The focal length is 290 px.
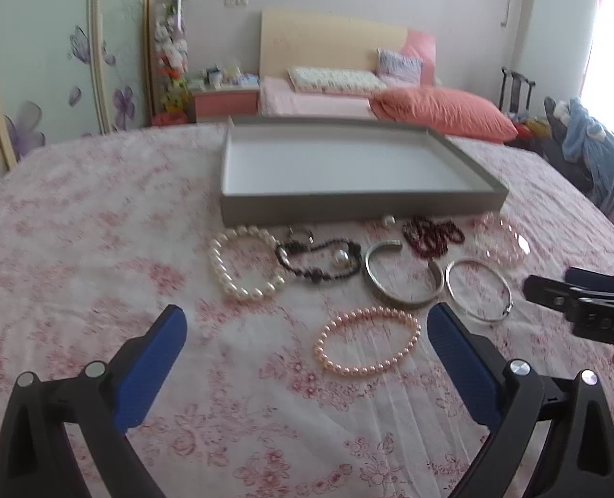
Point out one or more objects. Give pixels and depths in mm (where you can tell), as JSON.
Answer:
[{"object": "white pearl bracelet", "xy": [243, 265]}, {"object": "orange pillow", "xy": [441, 111], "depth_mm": 1123}, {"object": "pink pearl bracelet", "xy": [368, 343]}, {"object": "thin silver bangle", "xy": [477, 290]}, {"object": "grey cuff", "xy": [402, 277], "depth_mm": 222}, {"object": "pale pink bead bracelet", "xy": [501, 239]}]

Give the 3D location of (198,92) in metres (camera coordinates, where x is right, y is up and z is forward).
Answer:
(-0.736, 1.039, 1.656)

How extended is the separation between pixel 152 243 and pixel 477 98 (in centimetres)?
166.9

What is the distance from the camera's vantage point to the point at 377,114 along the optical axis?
4.778 feet

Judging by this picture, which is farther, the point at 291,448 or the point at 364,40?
the point at 364,40

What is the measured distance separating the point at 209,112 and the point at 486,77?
2.691 meters

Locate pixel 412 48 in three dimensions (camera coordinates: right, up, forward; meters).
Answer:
(0.884, 1.646, 1.886)

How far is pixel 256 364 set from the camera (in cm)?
16.2

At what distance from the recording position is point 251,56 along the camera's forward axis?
1838 mm

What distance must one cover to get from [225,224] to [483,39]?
3149 millimetres

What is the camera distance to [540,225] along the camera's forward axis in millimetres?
301

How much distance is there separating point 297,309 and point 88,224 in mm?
225

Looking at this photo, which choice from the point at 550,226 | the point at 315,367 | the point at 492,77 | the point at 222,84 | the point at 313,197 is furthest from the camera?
the point at 492,77

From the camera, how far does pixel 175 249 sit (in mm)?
223

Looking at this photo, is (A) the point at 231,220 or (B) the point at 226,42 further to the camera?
(B) the point at 226,42

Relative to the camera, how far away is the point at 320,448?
5.02 inches

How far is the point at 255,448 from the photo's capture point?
125mm

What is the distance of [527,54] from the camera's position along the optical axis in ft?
5.938
